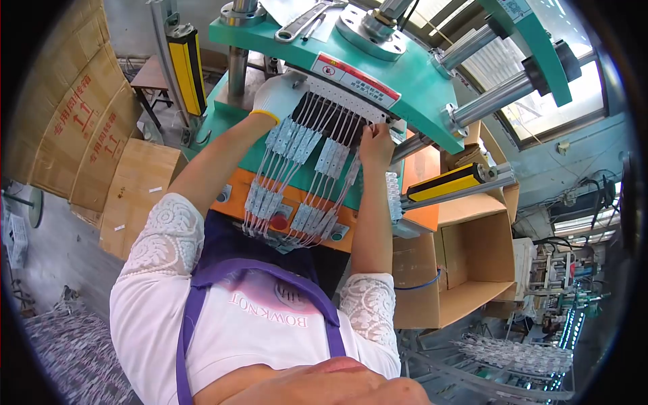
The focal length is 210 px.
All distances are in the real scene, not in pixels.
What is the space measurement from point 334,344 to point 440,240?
113.7cm

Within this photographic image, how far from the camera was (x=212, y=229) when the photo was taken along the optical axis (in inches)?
21.26

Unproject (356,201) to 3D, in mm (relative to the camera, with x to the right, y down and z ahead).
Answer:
(90, -8, 498)

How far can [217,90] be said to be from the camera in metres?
0.434

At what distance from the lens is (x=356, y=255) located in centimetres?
41.6

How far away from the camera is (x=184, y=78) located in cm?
21.9

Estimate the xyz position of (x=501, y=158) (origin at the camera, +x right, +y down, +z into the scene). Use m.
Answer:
(1.296, -0.334, 1.025)

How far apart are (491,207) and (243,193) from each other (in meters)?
1.121

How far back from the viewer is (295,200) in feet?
1.560

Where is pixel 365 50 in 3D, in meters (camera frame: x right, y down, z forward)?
(0.083, -0.277, 0.290)

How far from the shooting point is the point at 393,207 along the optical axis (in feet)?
1.556

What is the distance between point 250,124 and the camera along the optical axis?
0.345m

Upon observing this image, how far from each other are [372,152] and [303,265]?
37.0 cm

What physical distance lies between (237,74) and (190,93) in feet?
0.430

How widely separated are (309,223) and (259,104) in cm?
29.4

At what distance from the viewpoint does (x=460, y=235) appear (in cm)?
110.6

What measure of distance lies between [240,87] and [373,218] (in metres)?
0.405

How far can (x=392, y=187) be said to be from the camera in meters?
0.480
